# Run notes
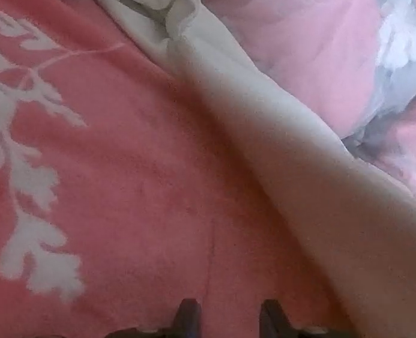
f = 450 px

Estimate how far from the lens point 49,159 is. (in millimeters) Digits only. 155
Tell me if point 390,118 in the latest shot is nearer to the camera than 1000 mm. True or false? True.
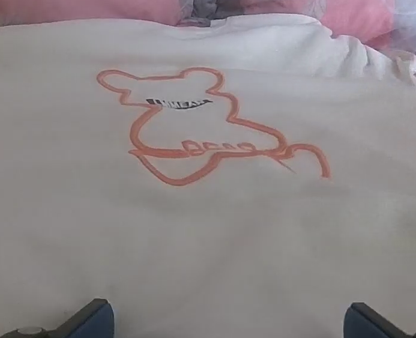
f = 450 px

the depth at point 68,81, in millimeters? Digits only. 281
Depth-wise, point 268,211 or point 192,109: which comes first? point 268,211
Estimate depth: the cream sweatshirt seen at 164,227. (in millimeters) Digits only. 182
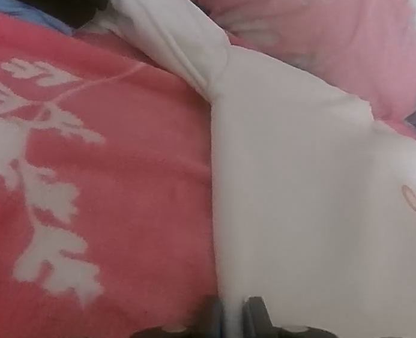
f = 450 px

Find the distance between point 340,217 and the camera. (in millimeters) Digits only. 244
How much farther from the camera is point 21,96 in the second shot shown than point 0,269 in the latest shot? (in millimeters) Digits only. 133
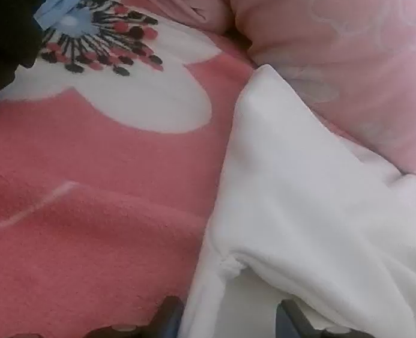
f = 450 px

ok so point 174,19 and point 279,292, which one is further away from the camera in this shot point 174,19
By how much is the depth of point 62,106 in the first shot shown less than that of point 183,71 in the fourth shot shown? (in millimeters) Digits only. 116
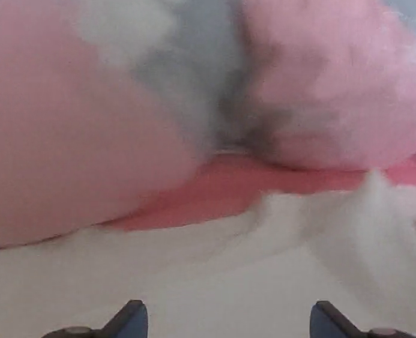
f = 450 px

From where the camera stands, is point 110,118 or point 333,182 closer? point 110,118
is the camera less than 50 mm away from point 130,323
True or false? False.
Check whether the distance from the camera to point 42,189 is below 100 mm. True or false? False.
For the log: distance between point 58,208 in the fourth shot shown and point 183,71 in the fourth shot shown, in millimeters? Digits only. 175
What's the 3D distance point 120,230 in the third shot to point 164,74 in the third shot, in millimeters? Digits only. 160
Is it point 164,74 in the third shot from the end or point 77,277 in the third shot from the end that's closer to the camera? point 77,277 in the third shot from the end
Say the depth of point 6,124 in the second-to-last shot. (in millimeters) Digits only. 180
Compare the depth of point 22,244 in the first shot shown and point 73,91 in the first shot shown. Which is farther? point 73,91 in the first shot shown
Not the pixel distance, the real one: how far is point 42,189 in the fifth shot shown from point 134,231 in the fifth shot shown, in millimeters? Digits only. 85
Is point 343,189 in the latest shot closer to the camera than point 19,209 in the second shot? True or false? False.
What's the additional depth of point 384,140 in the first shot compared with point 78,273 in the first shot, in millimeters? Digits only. 522
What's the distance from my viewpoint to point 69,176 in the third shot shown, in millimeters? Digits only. 165
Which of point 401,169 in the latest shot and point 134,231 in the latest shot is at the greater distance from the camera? point 401,169 in the latest shot
